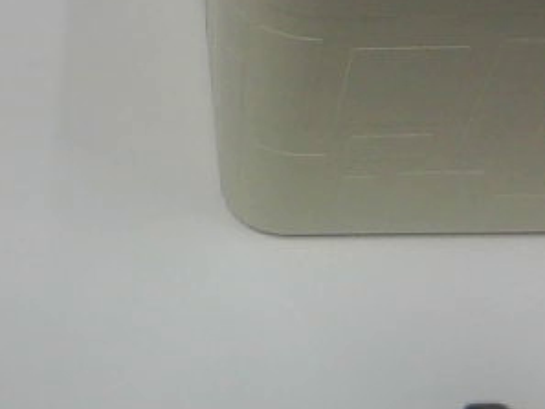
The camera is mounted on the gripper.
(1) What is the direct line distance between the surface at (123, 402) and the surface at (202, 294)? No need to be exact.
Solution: 7 centimeters
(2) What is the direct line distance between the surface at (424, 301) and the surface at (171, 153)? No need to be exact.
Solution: 16 centimeters
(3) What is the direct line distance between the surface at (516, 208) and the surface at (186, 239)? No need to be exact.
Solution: 16 centimeters
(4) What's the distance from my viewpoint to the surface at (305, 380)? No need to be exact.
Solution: 42 centimeters
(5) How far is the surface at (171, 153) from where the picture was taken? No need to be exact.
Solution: 51 centimeters
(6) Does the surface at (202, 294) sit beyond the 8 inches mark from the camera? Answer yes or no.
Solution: yes
